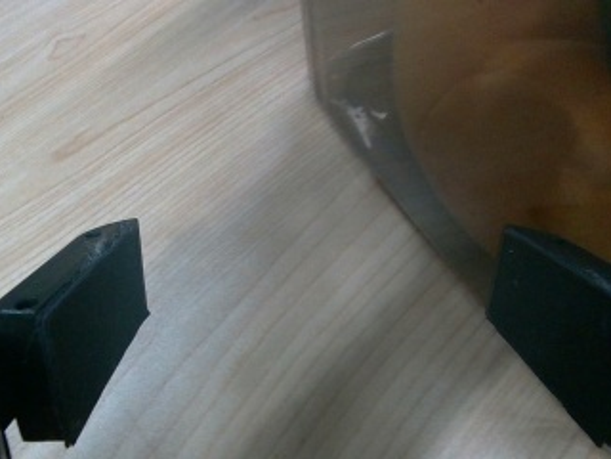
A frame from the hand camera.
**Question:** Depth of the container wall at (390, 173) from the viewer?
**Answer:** Approx. 16.9 centimetres.

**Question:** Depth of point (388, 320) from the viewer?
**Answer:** Approx. 14.5 centimetres.

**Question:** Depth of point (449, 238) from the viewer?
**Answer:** Approx. 15.6 centimetres.

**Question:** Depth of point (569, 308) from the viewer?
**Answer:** Approx. 7.9 centimetres.

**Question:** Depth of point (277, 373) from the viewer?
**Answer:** Approx. 13.7 centimetres.

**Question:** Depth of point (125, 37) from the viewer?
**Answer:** Approx. 20.4 centimetres.

